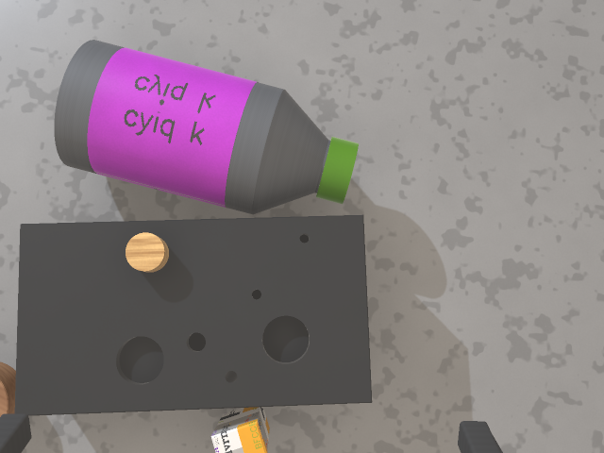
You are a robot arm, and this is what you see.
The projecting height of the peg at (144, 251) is 0.01 m.
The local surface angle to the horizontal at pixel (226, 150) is 20°.
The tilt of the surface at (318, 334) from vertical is 90°.
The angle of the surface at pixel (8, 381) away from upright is 0°.
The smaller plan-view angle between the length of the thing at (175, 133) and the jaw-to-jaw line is 14°.
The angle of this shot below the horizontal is 82°.
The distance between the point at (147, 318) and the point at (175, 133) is 0.08 m.
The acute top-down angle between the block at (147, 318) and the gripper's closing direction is 3°.
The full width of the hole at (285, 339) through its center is 0.02 m.
